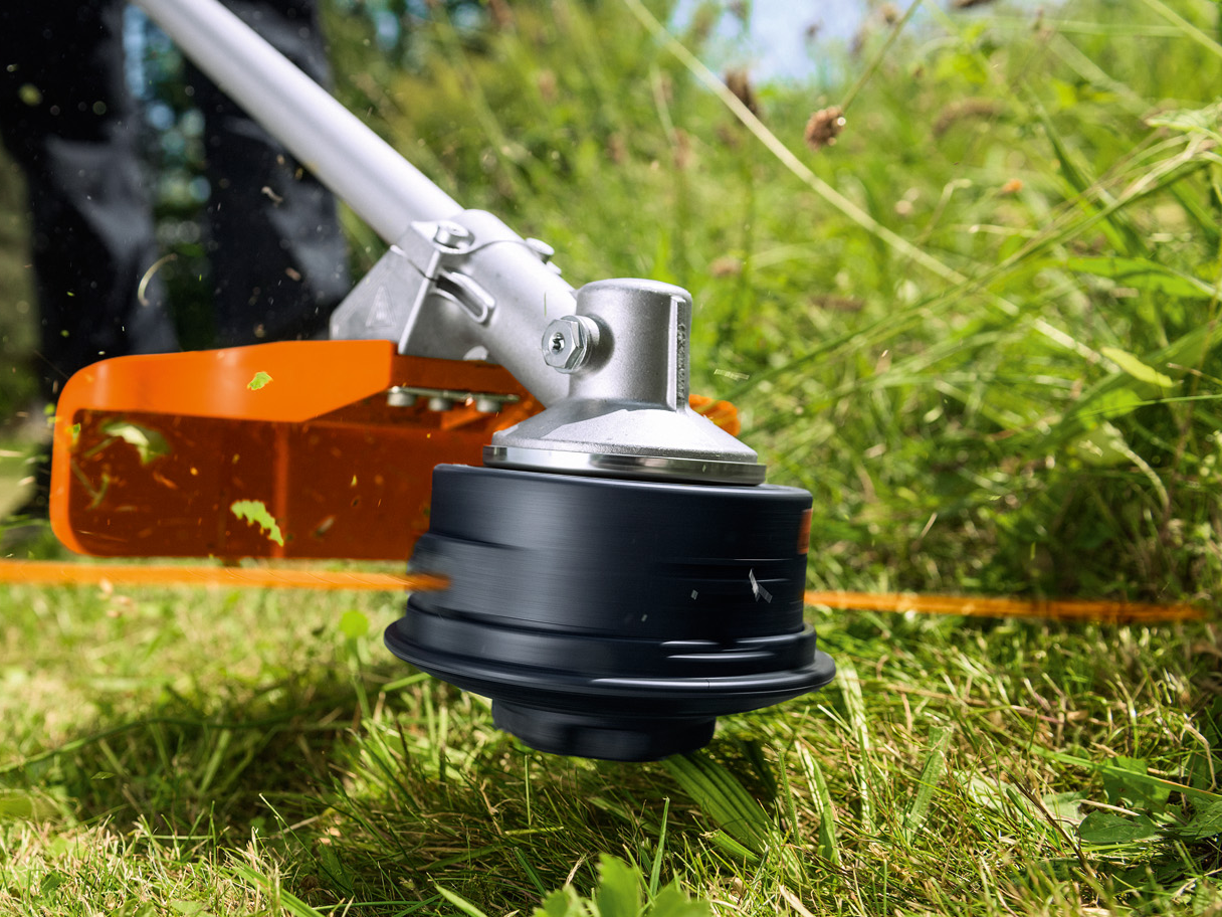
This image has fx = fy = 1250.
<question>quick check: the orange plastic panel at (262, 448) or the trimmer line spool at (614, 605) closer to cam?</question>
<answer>trimmer line spool</answer>
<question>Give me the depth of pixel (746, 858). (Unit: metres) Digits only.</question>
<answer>0.34</answer>
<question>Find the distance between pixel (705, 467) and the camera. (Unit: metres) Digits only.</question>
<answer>0.31</answer>
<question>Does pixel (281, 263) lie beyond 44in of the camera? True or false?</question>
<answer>False.</answer>
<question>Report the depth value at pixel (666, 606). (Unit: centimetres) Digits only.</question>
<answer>30</answer>
